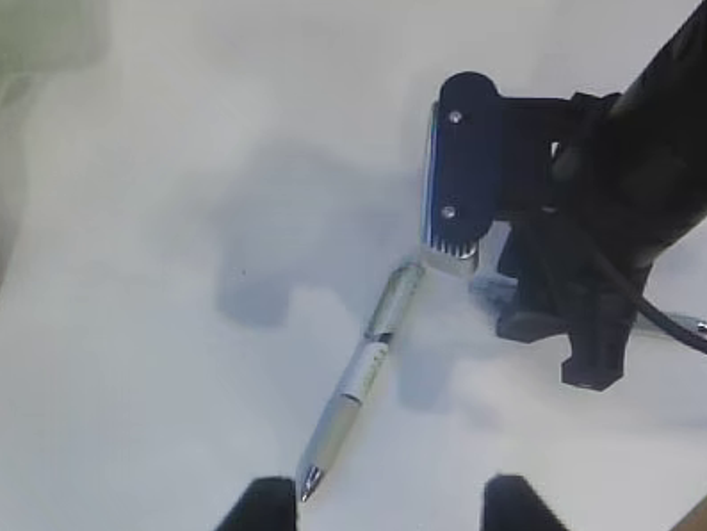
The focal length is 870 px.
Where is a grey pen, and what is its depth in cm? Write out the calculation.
Pixel: (357, 383)
Edge pixels: (301, 496), (415, 261)
Apparent span = sqrt((415 - 301)**2 + (496 - 261)**2) = 261 px
Real span ~ 13.7 cm
Distance = focal length * real span / apparent span = 870 * 13.7 / 261 = 45.7 cm
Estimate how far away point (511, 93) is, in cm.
53.3
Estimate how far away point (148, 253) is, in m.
0.440
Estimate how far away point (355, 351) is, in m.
0.447
